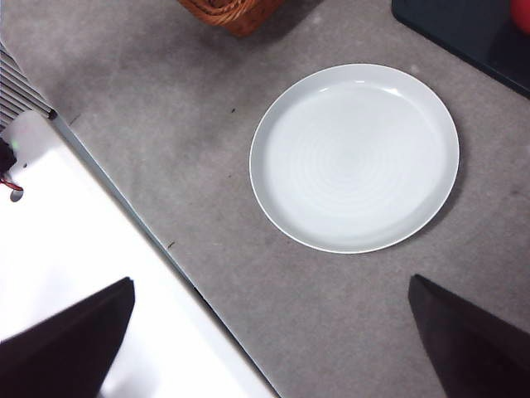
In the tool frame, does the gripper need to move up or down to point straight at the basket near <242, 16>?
up
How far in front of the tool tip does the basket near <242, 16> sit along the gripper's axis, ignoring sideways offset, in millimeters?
336 millimeters
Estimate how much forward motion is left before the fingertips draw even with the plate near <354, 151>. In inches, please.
9.5 inches
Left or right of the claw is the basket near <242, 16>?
left
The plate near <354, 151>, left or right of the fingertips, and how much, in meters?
0.077 meters to the right
